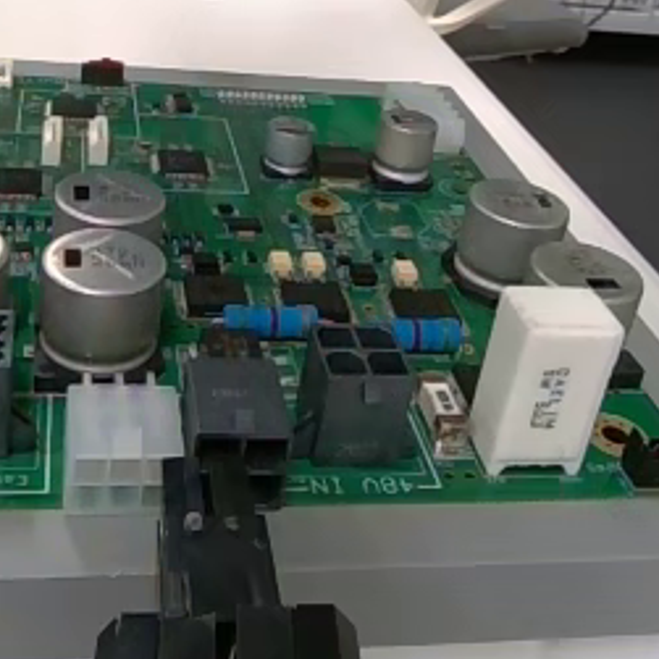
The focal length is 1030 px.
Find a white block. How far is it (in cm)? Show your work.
Location: (539, 376)
Edges: (521, 468), (570, 288)
Size in pixels = √((570 − 521)² + (468 − 288)²) = 187 px
Actual size ≈ 2.6 cm
Depth = focal length × actual size / size in pixels = 1030 × 2.6 / 187 = 14.3 cm
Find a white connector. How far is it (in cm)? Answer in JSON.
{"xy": [119, 442], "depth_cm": 12.5}
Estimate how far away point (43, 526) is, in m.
0.125
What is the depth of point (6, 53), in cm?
69.5
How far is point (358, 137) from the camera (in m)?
0.239
